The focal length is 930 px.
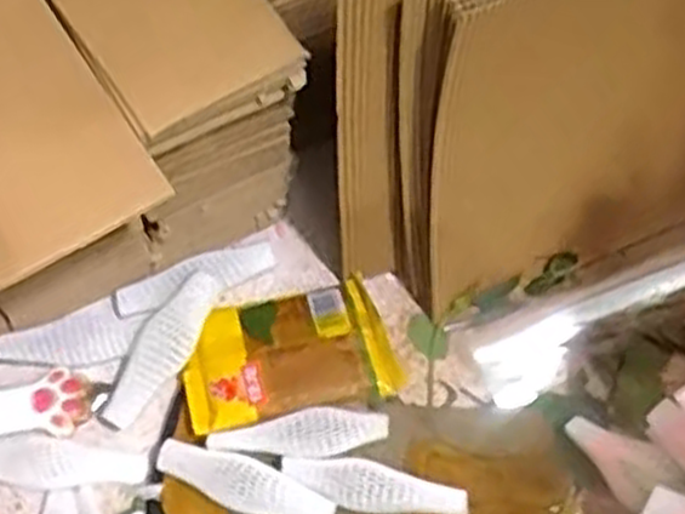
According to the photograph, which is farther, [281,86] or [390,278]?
[390,278]

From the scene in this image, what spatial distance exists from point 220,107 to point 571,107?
17.5 cm

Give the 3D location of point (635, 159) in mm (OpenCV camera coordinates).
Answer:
(161, -54, 513)

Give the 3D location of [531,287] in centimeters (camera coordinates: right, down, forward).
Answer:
(10.8, 1.8, 53.4)

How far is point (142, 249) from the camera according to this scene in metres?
0.49

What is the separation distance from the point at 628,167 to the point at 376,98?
0.17 meters

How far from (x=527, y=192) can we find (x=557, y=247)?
0.05 meters

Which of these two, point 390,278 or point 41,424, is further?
point 390,278

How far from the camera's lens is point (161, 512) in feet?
1.50

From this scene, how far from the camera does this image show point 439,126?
0.42 metres

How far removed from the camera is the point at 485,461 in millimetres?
474

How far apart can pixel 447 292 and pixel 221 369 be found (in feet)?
0.43

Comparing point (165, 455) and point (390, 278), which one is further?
point (390, 278)

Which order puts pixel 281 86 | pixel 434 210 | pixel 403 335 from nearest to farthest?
pixel 281 86, pixel 434 210, pixel 403 335

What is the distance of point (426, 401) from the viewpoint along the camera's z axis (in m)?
0.51

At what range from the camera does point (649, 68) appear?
0.47m

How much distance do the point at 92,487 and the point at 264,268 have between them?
0.15 m

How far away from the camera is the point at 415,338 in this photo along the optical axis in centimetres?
52.6

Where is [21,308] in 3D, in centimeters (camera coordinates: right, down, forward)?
(-16.9, 2.7, 48.2)

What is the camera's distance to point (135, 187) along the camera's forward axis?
375 mm

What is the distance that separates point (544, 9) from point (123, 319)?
0.902ft

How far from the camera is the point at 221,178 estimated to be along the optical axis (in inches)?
18.71

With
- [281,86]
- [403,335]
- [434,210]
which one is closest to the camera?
[281,86]
